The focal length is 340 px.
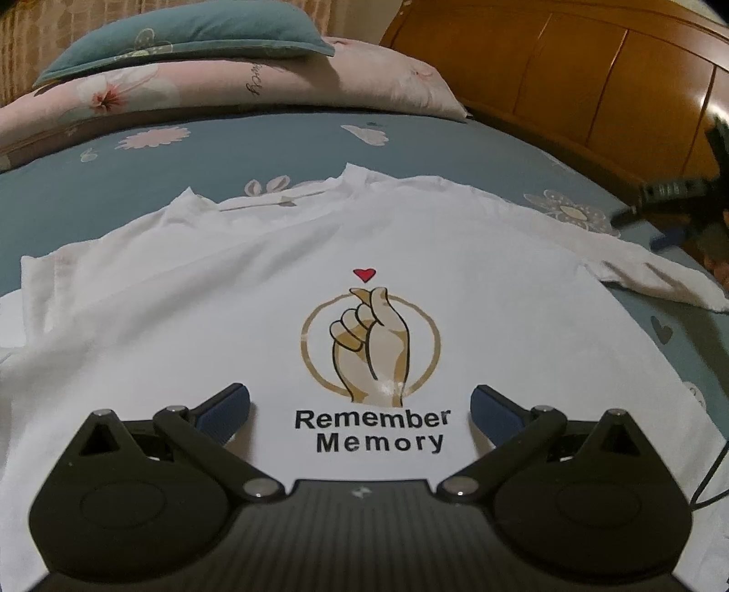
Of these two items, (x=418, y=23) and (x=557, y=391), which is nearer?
(x=557, y=391)

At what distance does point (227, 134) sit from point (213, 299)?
0.43 meters

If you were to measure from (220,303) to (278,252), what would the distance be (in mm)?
61

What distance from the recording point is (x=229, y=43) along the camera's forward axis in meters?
0.51

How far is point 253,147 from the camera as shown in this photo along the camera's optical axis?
1.434 feet

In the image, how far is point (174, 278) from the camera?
0.20 m

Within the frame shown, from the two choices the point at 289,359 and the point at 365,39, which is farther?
the point at 365,39

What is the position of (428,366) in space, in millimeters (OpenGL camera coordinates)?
(36, -31, -179)

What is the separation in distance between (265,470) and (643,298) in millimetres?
379

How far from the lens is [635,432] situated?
68mm

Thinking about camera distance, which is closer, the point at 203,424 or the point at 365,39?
the point at 203,424

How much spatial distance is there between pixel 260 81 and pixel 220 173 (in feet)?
1.28

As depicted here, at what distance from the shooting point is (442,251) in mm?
264

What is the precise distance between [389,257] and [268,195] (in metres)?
0.14

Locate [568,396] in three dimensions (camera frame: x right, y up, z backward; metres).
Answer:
(0.123, -0.053, -0.170)

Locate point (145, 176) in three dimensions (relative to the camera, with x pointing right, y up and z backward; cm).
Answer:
(-27.1, 16.5, -34.1)

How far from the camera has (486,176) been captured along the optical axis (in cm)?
46.5

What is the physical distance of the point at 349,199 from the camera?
30.9cm

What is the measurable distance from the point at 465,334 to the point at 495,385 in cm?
3.9

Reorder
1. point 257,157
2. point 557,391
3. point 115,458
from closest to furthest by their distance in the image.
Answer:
point 115,458 < point 557,391 < point 257,157

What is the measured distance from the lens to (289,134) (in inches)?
19.75

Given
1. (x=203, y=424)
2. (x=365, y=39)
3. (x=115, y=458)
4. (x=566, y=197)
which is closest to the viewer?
(x=115, y=458)

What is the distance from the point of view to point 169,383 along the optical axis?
0.491 feet
